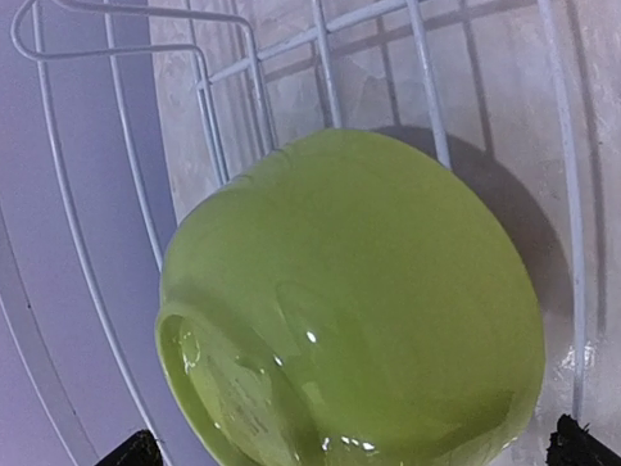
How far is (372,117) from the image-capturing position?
143 mm

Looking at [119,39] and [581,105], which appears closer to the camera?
[581,105]

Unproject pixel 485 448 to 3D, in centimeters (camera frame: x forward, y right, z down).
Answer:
(8.9, 3.9, 4.9)

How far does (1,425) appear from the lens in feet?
0.79

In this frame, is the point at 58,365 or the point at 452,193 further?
the point at 58,365

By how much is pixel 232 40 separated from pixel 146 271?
0.18 m

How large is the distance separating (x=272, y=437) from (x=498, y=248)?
6.5 centimetres

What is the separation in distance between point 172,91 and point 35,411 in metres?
0.23

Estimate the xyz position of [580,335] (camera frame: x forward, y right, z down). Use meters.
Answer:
(0.110, 0.076, 0.029)

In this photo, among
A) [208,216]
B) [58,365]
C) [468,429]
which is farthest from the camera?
[58,365]

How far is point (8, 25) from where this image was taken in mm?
211

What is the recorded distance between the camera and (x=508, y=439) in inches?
3.79

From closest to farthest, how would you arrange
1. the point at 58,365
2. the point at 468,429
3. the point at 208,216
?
the point at 468,429 → the point at 208,216 → the point at 58,365

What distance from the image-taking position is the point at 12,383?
0.24m

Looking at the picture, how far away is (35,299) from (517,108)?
283mm

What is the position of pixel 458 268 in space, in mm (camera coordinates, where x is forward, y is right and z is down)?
(91, 31, 7)

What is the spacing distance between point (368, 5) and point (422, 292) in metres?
0.09

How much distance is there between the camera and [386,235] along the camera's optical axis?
0.295 ft

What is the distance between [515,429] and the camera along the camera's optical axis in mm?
94

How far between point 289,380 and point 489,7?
0.338 ft

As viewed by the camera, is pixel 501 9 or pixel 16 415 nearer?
pixel 501 9

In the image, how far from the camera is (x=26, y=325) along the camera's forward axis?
0.25 metres

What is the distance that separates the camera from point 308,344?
8.3 centimetres
